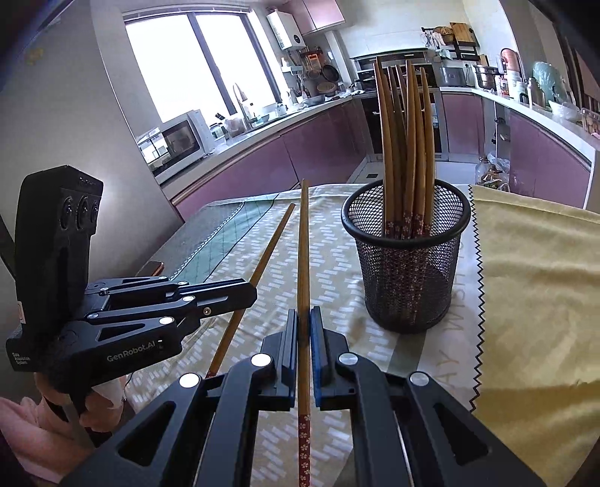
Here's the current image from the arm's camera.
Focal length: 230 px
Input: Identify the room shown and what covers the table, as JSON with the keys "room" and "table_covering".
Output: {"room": "kitchen", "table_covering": "patterned cloth"}
Input: Depth check: which is nearer the camera, the point @ (152, 268) or pixel (319, 161)?
Output: The point @ (152, 268)
Input: what's the real distance pixel (212, 72) to the point @ (152, 268)
Output: 1.86 meters
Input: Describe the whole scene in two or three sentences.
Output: Two black grippers reach over a cloth-covered table, with a chopstick upright at the jaws of the nearer one and another chopstick by the other gripper. A black mesh cup holding more wooden chopsticks stands to the right. Behind the table is a kitchen with purple cabinets, a pale countertop and a bright window.
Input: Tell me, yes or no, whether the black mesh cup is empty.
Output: No, it has several wooden chopsticks in it.
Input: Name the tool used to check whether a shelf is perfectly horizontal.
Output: A spirit level
Input: please estimate depth for pixel (198, 440)
Output: 0.05 meters
Input: depth of pixel (180, 100)
Output: 1.18 meters
